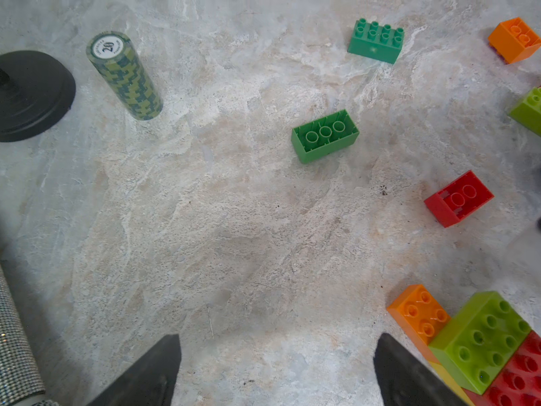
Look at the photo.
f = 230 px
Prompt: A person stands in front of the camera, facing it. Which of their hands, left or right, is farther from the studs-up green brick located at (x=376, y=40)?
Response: right

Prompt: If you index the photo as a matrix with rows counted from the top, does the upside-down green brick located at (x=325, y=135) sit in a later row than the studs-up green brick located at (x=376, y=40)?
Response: yes

